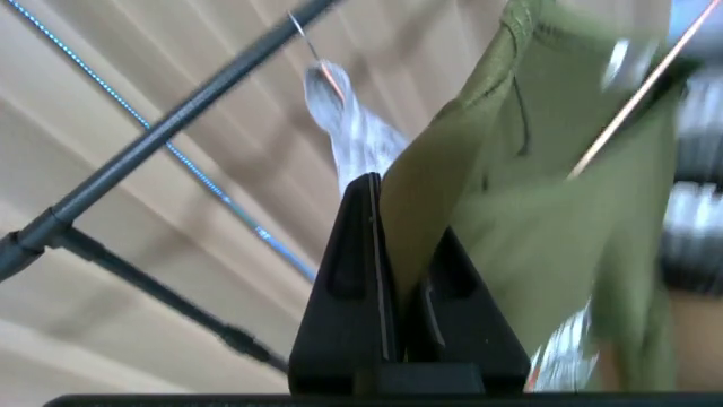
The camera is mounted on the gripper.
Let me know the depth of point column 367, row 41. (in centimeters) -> It's roughly 62.3 centimeters from the lens.
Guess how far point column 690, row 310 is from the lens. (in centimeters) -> Point column 690, row 310 sits about 95.0 centimeters away.
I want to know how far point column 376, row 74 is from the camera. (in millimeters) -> Approximately 660 millimeters.
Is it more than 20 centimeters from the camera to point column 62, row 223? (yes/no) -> Yes
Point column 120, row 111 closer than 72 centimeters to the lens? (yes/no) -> Yes
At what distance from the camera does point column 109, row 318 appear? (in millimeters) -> I'd say 699 millimeters.
